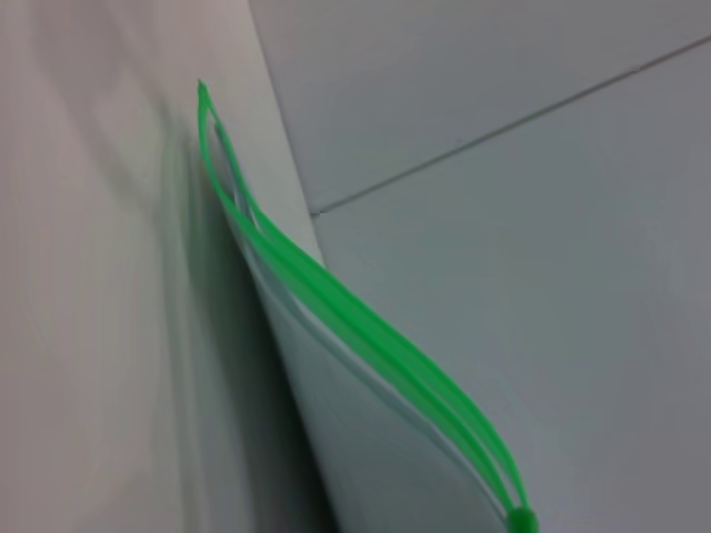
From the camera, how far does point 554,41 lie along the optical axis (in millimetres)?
597

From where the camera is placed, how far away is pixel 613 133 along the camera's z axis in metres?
0.560

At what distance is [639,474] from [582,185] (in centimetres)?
22.7

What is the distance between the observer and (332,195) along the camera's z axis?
2.052ft

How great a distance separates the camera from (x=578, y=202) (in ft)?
1.816

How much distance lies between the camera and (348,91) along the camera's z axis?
658 mm

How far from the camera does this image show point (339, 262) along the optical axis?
60.7 centimetres

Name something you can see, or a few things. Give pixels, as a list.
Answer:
- zipper [367, 334]

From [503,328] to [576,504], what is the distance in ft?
0.457

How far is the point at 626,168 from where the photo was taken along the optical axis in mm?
550

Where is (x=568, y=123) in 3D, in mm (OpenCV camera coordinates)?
(174, -122, 573)

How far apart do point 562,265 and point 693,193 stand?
11.2 centimetres

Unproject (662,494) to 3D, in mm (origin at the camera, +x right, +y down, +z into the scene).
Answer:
(209, 158, 474)

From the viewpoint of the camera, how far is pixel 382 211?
0.606 meters

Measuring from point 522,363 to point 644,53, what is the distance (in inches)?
11.03
